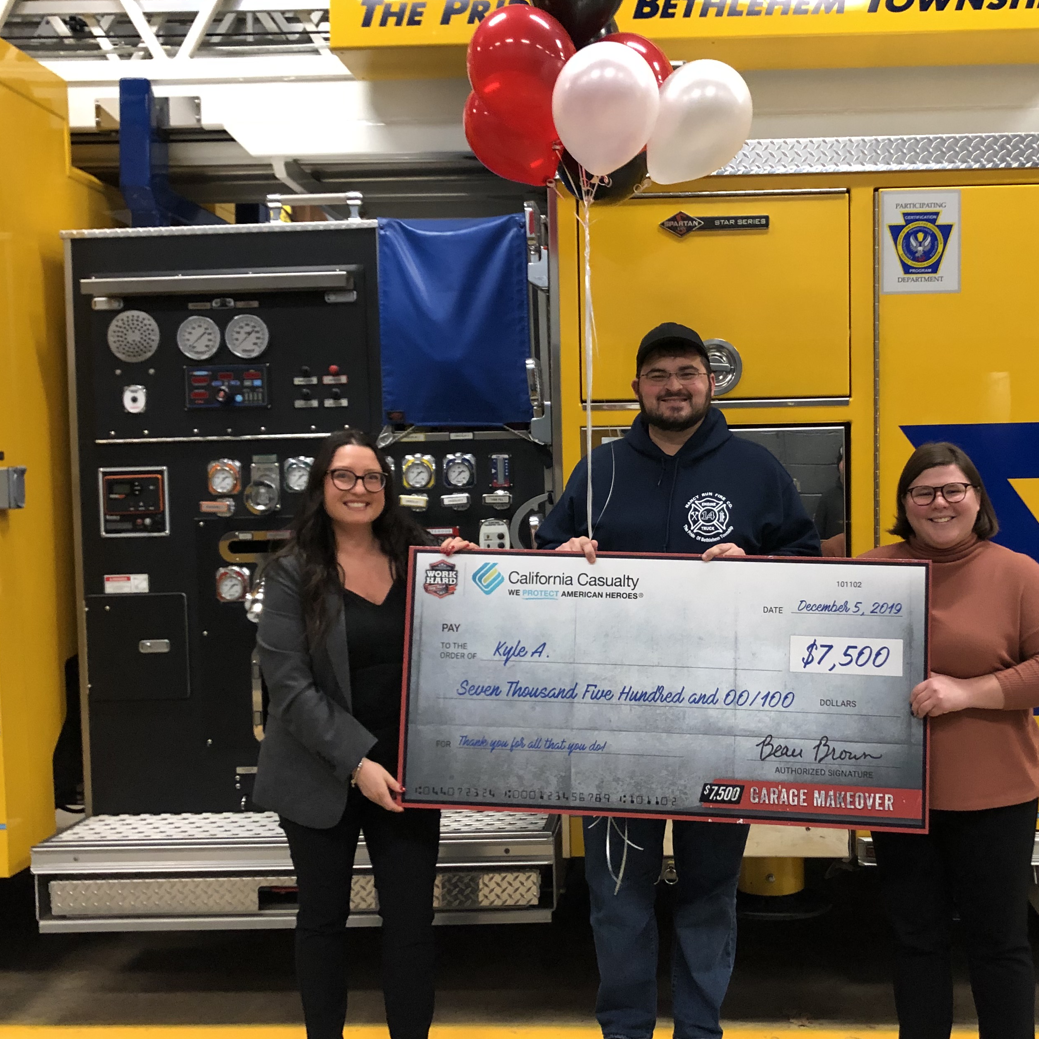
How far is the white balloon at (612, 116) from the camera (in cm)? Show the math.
Endpoints: (605, 40), (605, 175)
Actual size ≈ 33.6 cm
Apparent size = 175 − 40 = 135 px
Focal length ≈ 1120 px
Depth = focal length × actual size / apparent size = 1120 × 33.6 / 135 = 278.8 cm
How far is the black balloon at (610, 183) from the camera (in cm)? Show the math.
Endpoints: (559, 178), (647, 177)
Actual size ≈ 25.9 cm
Apparent size = √((647 − 559)² + (178 − 177)²) = 88 px
Depth = focal length × actual size / apparent size = 1120 × 25.9 / 88 = 329.6 cm
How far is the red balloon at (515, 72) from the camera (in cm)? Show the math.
Endpoints: (526, 4), (527, 136)
Actual size ≈ 35.4 cm
Apparent size = √((527 − 526)² + (136 − 4)²) = 132 px
Depth = focal length × actual size / apparent size = 1120 × 35.4 / 132 = 300.4 cm
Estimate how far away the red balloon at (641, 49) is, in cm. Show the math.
Endpoints: (605, 35), (665, 80)
Actual size ≈ 20.5 cm
Apparent size = √((665 − 605)² + (80 − 35)²) = 75 px
Depth = focal length × actual size / apparent size = 1120 × 20.5 / 75 = 306.1 cm
